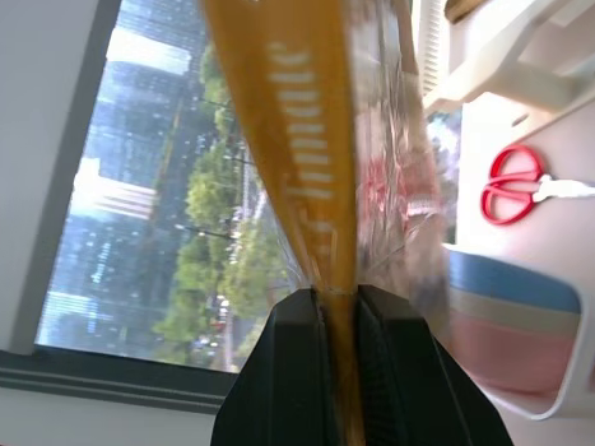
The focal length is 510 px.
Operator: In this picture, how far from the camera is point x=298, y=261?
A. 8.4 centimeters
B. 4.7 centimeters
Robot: A
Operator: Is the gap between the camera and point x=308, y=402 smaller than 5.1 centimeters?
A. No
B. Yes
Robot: A
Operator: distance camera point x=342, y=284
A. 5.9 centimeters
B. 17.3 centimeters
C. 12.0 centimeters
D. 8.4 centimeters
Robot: D
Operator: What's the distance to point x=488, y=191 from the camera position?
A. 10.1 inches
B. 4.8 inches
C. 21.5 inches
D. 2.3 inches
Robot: C
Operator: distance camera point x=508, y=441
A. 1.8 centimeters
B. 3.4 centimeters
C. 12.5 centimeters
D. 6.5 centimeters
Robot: D
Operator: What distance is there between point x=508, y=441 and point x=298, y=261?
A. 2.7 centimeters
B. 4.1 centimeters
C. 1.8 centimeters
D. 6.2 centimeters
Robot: B
